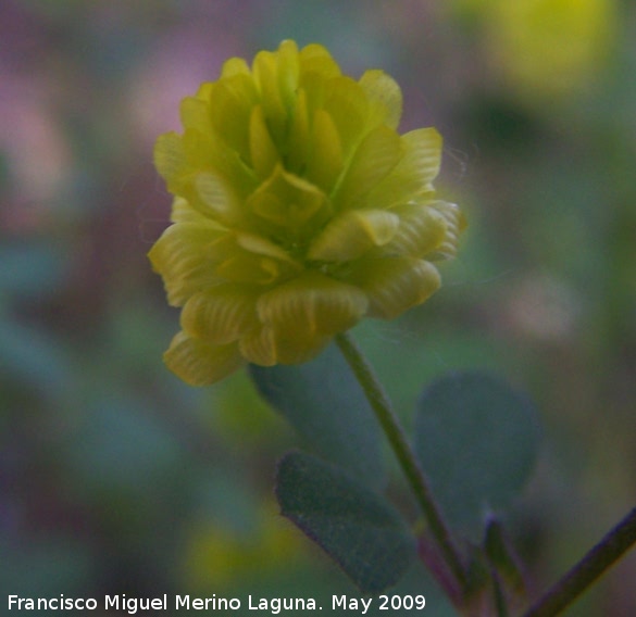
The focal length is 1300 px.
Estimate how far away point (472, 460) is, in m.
0.058
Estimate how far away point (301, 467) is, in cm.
4.7
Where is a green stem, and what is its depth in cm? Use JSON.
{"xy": [403, 453], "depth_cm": 4.8}
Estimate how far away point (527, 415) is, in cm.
5.8
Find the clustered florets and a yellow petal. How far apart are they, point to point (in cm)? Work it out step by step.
Clustered florets: pixel (292, 211), depth: about 4.4 cm
Yellow petal: pixel (311, 305), depth: about 4.3 cm
Gap in the image plane: about 0.3 cm
Depth gap = 4.4 - 4.3 = 0.1 cm
Total distance = sqrt(gap in the image plane^2 + depth gap^2) = sqrt(0.3^2 + 0.1^2) = 0.3 cm
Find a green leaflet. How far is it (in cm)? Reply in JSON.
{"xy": [475, 445], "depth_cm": 5.8}
